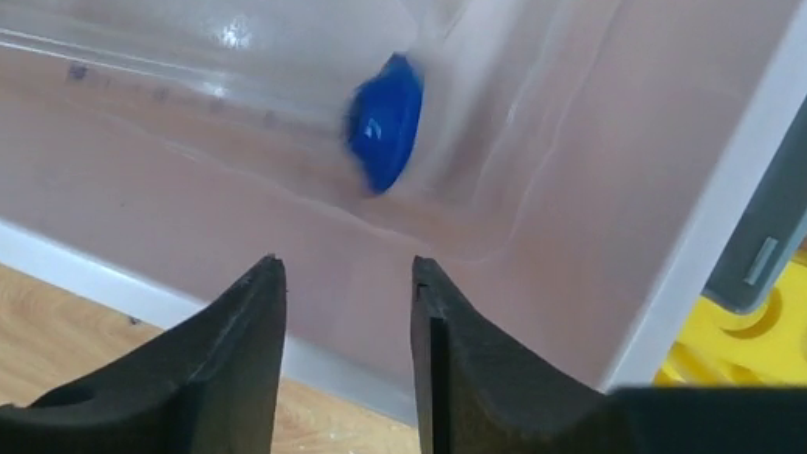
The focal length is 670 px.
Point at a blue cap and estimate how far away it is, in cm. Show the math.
Position in the image: (387, 98)
Edge pixels: (367, 178), (402, 55)
Size in pixels = sqrt((402 - 367)^2 + (178 - 55)^2) = 128 px
True size ≈ 5.4 cm
Distance = focal length * true size / size in pixels = 670 * 5.4 / 128 = 28.3 cm
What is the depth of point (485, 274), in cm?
25.3
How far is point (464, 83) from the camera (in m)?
0.288
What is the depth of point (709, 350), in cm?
21.8
